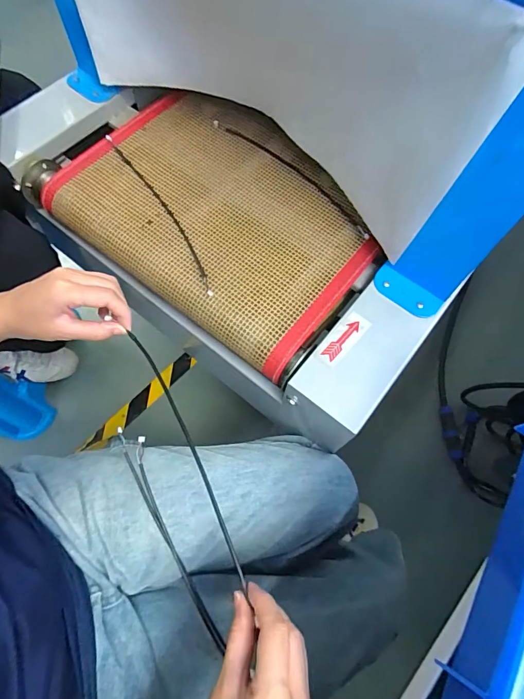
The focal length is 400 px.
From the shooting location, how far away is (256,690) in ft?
0.750

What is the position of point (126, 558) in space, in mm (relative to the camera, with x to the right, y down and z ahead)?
(-139, 215, 414)

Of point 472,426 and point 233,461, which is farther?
point 472,426

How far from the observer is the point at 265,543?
0.439 metres

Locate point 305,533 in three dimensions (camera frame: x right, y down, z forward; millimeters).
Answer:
(49, 205, 449)

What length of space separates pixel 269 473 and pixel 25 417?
0.707 metres

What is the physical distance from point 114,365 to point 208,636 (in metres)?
0.744

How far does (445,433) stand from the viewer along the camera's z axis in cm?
98.3

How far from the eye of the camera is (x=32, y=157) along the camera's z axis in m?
0.532

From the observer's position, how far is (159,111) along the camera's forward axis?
0.570 metres

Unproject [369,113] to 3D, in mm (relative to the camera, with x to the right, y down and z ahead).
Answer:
(110, -242, 412)

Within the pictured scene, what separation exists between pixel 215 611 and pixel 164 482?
0.148 m

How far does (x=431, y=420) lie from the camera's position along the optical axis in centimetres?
100.3

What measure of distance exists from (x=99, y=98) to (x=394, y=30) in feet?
1.421

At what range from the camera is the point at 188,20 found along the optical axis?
0.427 meters

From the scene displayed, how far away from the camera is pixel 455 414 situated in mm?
982

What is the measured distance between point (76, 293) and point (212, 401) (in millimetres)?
692

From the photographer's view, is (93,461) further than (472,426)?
No

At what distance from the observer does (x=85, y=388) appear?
3.299ft

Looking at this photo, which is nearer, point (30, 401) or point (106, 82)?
point (106, 82)

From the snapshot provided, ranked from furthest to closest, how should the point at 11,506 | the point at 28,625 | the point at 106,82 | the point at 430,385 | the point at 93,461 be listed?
1. the point at 430,385
2. the point at 106,82
3. the point at 93,461
4. the point at 11,506
5. the point at 28,625

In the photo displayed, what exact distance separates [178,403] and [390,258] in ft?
2.292

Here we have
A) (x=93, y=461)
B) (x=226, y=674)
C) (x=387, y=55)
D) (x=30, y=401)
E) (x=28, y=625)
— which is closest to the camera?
(x=226, y=674)
